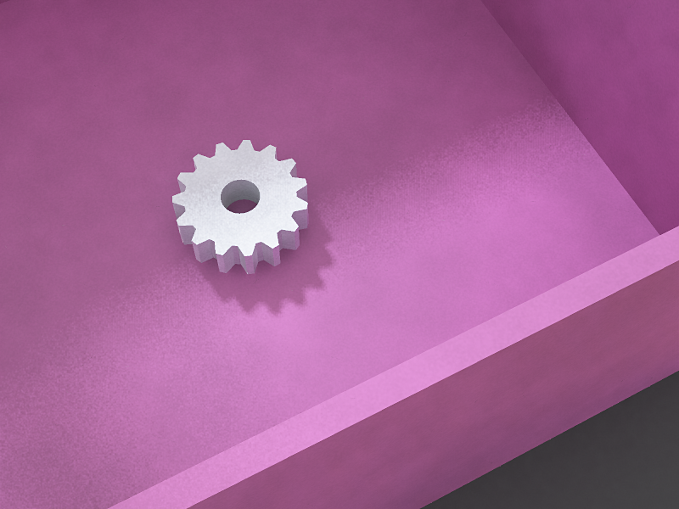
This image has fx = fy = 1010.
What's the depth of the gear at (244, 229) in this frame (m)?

0.344 m

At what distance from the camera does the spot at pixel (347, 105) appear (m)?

0.385 m

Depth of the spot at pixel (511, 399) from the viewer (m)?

0.255 m

